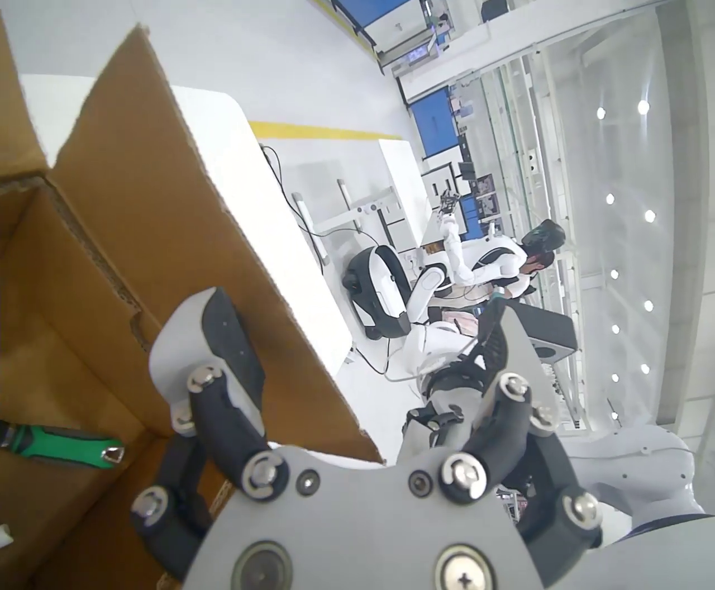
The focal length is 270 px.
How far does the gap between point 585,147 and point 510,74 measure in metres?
2.137

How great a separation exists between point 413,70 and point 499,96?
6.221 ft

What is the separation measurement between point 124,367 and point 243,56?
6.851 ft

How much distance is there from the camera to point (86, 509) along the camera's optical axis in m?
0.211

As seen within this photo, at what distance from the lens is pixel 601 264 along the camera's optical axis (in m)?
5.855

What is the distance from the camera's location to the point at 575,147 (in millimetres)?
5249

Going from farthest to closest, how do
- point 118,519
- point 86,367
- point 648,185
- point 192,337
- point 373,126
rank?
point 648,185 → point 373,126 → point 86,367 → point 118,519 → point 192,337

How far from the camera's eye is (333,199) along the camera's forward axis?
217.9 centimetres

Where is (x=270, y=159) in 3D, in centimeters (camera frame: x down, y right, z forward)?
(-83.0, -58.2, 161.2)

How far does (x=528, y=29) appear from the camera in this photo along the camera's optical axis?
410.2cm

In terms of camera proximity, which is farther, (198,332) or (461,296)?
(461,296)

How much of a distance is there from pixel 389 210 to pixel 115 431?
3096 mm

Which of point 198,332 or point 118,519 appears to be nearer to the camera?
point 198,332

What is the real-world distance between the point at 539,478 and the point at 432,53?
656.2 cm

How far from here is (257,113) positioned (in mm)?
1574

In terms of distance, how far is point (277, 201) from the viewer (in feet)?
1.810

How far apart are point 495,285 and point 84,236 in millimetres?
1992

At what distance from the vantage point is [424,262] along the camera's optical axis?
200.8cm

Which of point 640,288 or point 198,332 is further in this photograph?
point 640,288

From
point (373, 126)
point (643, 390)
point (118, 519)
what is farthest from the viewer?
point (643, 390)

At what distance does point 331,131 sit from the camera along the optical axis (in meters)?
2.418

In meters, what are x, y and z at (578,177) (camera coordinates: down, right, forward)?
(-2.492, 4.536, 5.459)

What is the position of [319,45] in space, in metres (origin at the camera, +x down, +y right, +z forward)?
(-2.468, -0.464, 2.520)
